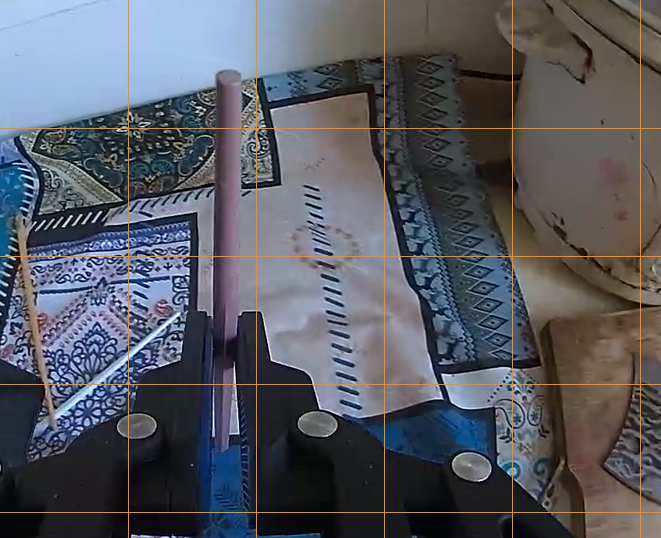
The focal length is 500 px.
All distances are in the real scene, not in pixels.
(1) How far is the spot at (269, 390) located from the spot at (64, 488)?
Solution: Roughly 4.2 cm in a straight line.
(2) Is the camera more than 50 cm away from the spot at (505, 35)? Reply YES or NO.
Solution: NO
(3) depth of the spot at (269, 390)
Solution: I'd estimate 9.2 cm.
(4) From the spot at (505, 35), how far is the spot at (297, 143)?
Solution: Straight line: 22.6 cm.
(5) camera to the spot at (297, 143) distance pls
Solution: That's 43.8 cm.
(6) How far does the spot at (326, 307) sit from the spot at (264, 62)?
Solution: Roughly 21.3 cm.
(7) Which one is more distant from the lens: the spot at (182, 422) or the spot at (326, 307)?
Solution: the spot at (326, 307)
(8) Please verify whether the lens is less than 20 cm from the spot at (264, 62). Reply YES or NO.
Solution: NO
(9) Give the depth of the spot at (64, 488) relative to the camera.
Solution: Roughly 6.0 cm from the viewpoint.
